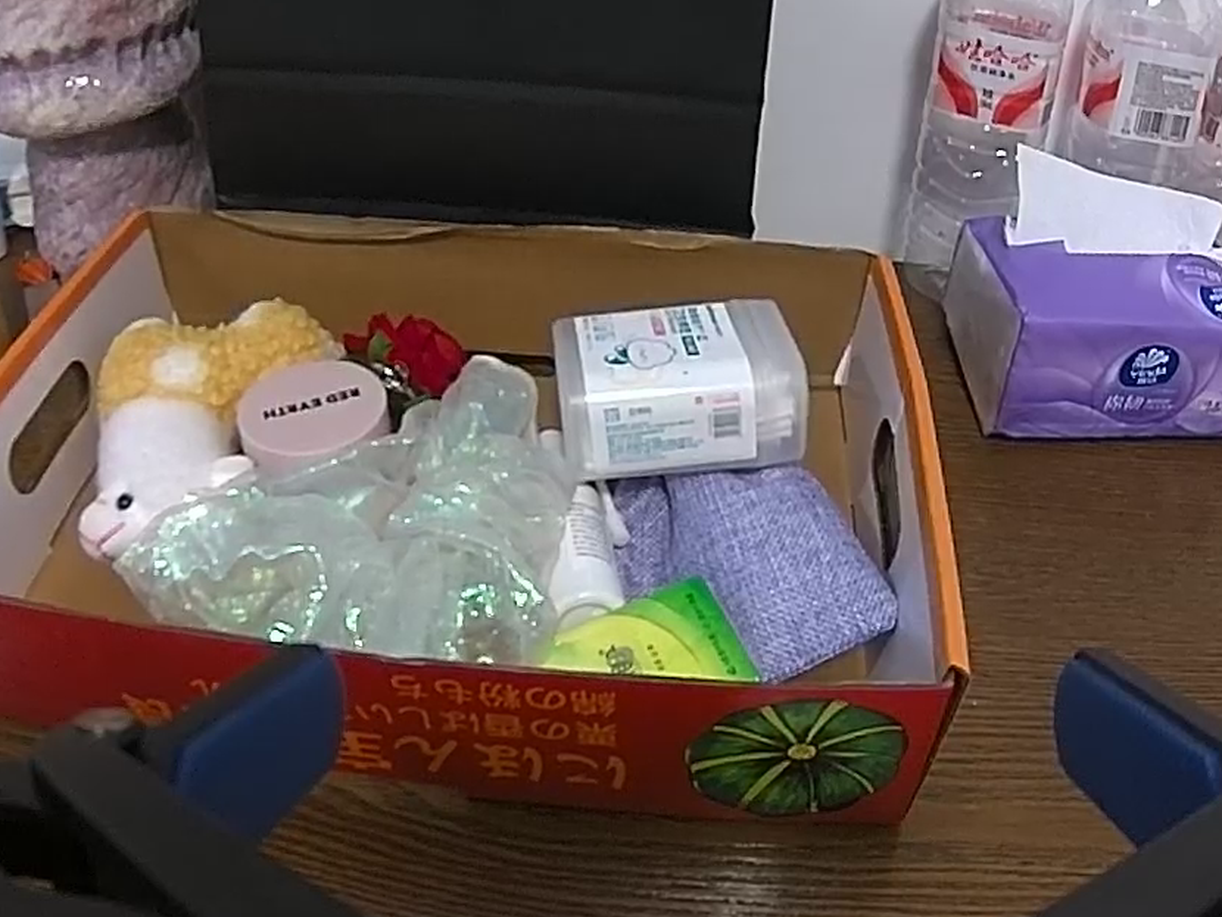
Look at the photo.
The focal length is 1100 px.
Query: Numbering the items starting from the image's left edge, which gets number 1, the purple tissue pack seen at <1119, 345> or the green sachet seen at <648, 636>?
Result: The green sachet
Query: From the camera's view, the space between the pink jar and the green sachet seen at <648, 636> lies on which side of the pink jar, left or right?
Result: Right
Query: If y counts upward from the bottom of the image, does max(y of the lilac pouch, y of the purple tissue pack seen at <1119, 345>) equal the y of the lilac pouch?
Result: No
Query: If the purple tissue pack seen at <1119, 345> were dragged vertically to the bottom of the photo, would the bottom-left quarter contain it?
Result: No
Query: If I poke the right side of the white wipes pack seen at <680, 384>, as seen in the image, does it move closer to the plush lamb?
Result: Yes
Query: Which way should I push the lilac pouch to get it closer to the plush lamb: right or left, from the camera's view?
Result: Left
